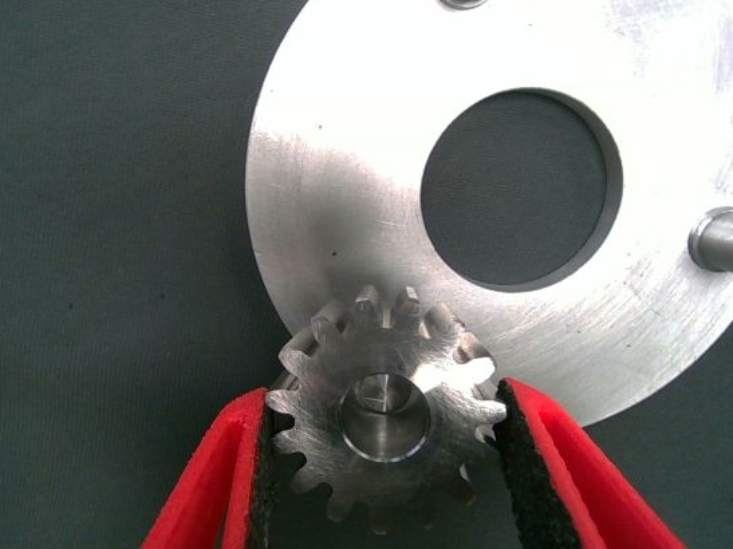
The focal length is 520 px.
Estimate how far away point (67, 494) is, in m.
0.15
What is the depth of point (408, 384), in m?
0.09
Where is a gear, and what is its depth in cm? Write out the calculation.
Position in the image: (367, 439)
Edges: (286, 453), (490, 359)
Apparent span = √((490 - 286)² + (453 - 359)²) = 225 px
True span ≈ 3.8 cm
Distance from the camera = focal length × true span / apparent span = 520 × 3.8 / 225 = 8.8 cm
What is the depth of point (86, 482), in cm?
15.4
